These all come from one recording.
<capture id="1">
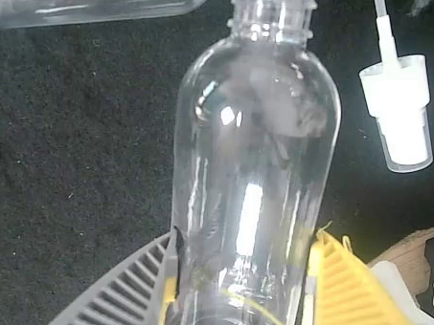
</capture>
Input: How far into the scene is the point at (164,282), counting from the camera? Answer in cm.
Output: Approximately 11 centimeters.
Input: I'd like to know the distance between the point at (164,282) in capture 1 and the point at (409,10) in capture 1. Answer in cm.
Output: Approximately 14 centimeters.
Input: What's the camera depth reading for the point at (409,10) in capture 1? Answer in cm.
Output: Approximately 17 centimeters.
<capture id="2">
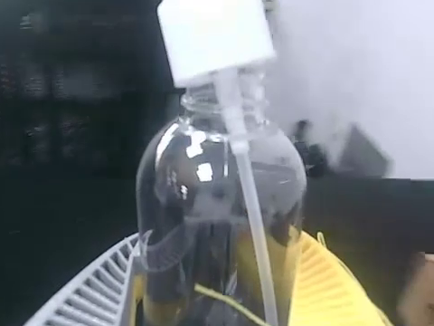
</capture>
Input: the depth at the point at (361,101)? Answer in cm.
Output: Approximately 105 centimeters.
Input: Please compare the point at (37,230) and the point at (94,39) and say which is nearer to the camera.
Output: The point at (37,230).
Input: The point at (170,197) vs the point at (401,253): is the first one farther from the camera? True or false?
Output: False.
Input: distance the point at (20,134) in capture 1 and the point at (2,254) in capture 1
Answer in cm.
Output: Approximately 7 centimeters.
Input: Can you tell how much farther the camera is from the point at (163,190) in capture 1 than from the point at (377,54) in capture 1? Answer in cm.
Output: Approximately 4 centimeters.
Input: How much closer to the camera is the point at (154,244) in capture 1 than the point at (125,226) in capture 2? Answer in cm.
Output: 26 centimeters.
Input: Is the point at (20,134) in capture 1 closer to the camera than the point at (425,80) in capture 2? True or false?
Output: True.
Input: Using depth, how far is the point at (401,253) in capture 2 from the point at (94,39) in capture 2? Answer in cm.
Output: Approximately 97 centimeters.
